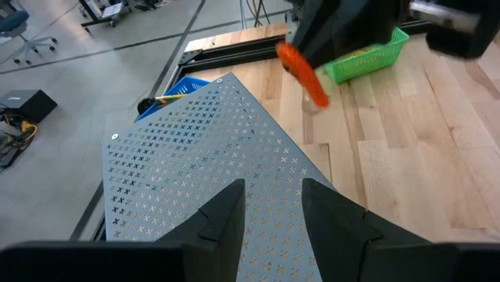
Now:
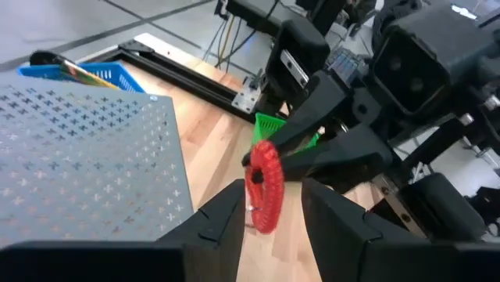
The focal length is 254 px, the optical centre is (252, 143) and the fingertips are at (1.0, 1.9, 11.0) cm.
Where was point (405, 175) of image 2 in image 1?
out of view
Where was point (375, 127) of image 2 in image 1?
out of view
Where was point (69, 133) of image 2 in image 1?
[188, 142]
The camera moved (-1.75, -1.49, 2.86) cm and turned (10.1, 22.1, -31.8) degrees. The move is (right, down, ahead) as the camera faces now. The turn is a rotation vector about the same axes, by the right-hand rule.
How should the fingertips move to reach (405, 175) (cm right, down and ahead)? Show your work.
Same point in image 1: out of view, so can't triangulate
Depth by eye: about 15.9 cm
Right of the camera = (x - centre x) * depth / focal length = (405 - 252) * 15.9 / 254 = 9.6 cm
Down from the camera = (y - centre y) * depth / focal length = (175 - 143) * 15.9 / 254 = 2.0 cm
From the fingertips = (right, down, depth) - fingertips = (9.6, 2.0, 15.9) - (1.0, 1.9, 11.0) = (8.6, 0.1, 4.9) cm
Would closing now pinch that exact spot? no
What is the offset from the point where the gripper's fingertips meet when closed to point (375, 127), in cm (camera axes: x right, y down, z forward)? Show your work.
Same point in image 1: out of view, so can't triangulate
Depth by eye: about 15.7 cm
Right of the camera = (x - centre x) * depth / focal length = (375 - 252) * 15.7 / 254 = 7.6 cm
Down from the camera = (y - centre y) * depth / focal length = (127 - 143) * 15.7 / 254 = -1.0 cm
From the fingertips = (right, down, depth) - fingertips = (7.6, -1.0, 15.7) - (1.0, 1.9, 11.0) = (6.6, -2.9, 4.7) cm
Would closing now pinch that exact spot? no
